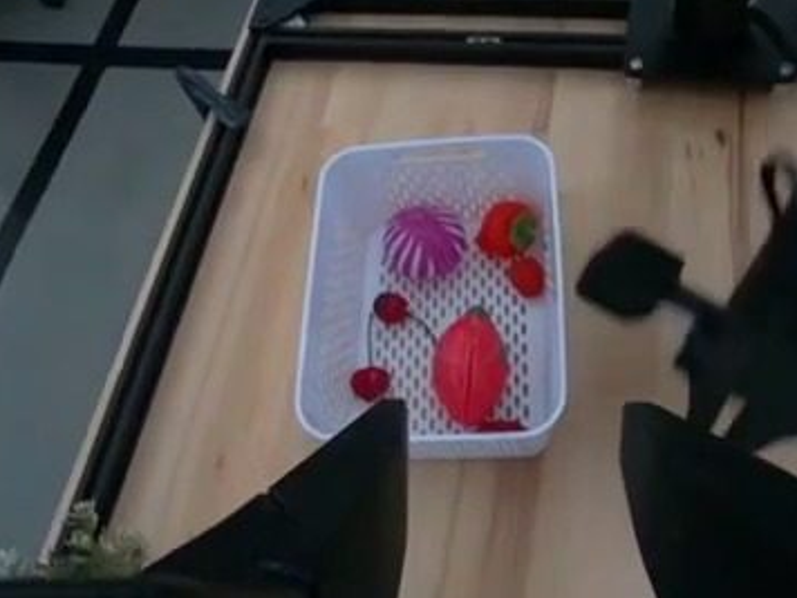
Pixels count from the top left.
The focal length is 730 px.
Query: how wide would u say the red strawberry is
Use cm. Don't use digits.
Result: Five centimetres
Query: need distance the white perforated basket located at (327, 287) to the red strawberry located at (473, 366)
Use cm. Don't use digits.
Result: Eleven centimetres
